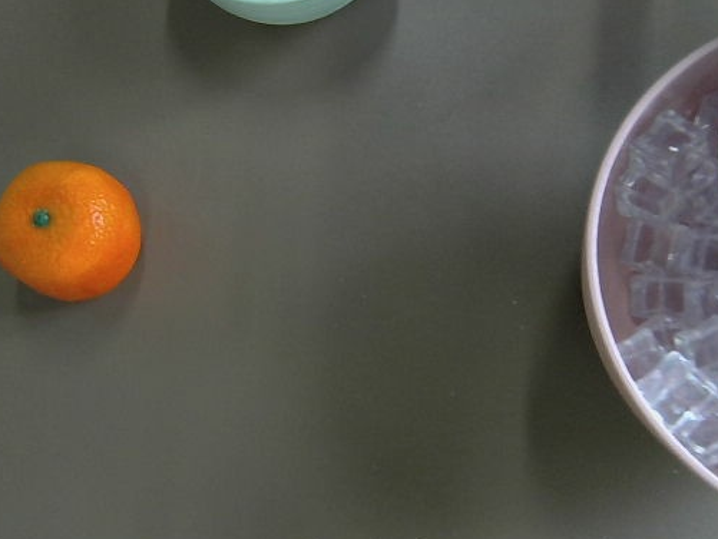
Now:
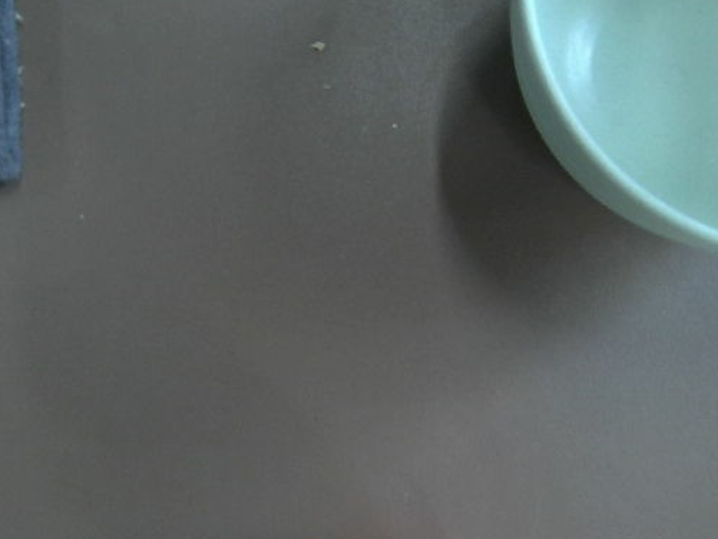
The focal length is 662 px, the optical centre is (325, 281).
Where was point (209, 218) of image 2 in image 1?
[51, 32]
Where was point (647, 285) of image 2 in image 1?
[271, 66]
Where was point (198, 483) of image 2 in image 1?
[27, 160]
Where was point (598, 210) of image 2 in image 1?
[249, 27]
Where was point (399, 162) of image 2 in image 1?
[148, 4]
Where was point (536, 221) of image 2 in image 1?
[216, 33]
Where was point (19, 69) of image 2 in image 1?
out of view
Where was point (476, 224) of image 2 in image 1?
[184, 34]
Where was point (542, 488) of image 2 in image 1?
[201, 168]
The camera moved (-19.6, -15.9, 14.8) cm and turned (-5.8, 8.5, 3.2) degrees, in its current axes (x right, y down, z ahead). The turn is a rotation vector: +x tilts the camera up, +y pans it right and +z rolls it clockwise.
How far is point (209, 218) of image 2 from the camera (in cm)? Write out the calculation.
Match in image 1: (51, 32)
Lens distortion: small
Without the rotation = (51, 32) rotated by (5.8, -8.5, -3.2) degrees = (-107, -51)
Disparity in x = -107 - 209 = -316 px
Pixels from centre = -107 - 325 = -432 px
Depth = (focal length * move right - pixels from centre * move ahead) / disparity = (662 * (-19.6) - (-432) * 14.8) / (-316) = (-12975.2 - (-6393.6)) / (-316) = -6581.6 / (-316) = 20.8 cm
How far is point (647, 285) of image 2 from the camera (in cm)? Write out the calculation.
Match in image 1: (271, 66)
Lens distortion: small
Without the rotation = (271, 66) rotated by (5.8, -8.5, -3.2) degrees = (151, -11)
Disparity in x = 151 - 647 = -496 px
Pixels from centre = 151 - 325 = -174 px
Depth = (focal length * move right - pixels from centre * move ahead) / disparity = (662 * (-19.6) - (-174) * 14.8) / (-496) = (-12975.2 - (-2575.2)) / (-496) = -10400 / (-496) = 21.0 cm
